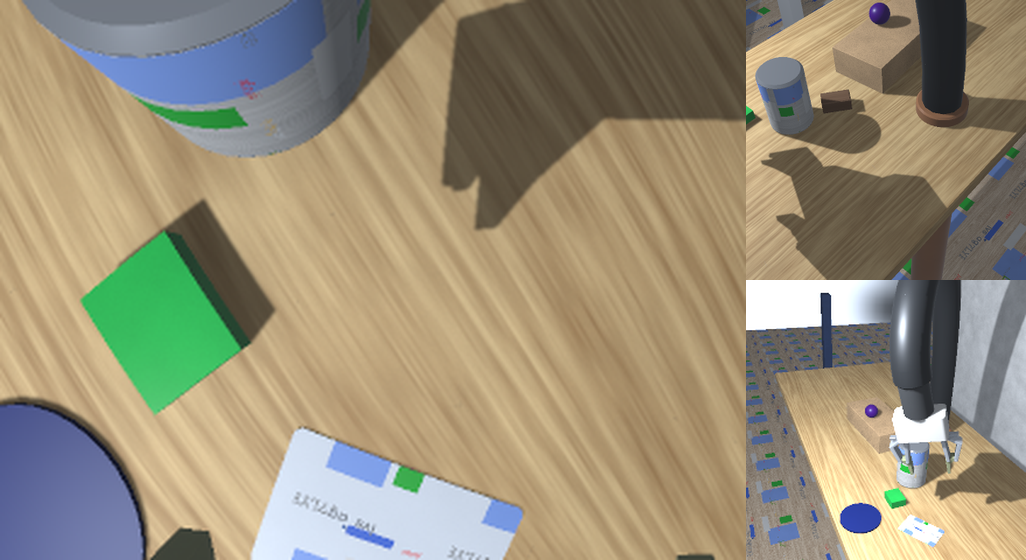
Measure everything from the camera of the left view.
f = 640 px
I need to know: is the card at (x=382, y=532) over 10 centimeters from the camera? Yes or no?
yes
i need the depth for the coaster at (x=42, y=515)
[centimetres] Roughly is fine. Leave out the unit.
21
How far away does the block at (x=163, y=321) sit from the point where this was shot? [centimetres] Roughly is fine. Leave out the unit.
19
I need the actual distance from the spot at pixel (x=711, y=243) to the block at (x=163, y=321), not the on-screen one. [centimetres] Roughly is fine. Leave out the unit.
19
Give me the depth of the spot at pixel (x=270, y=25). [centimetres] Roughly is fine. Leave out the unit.
11
What's the camera's distance to the spot at pixel (x=69, y=428)? [centimetres] Roughly is fine. Leave out the unit.
21
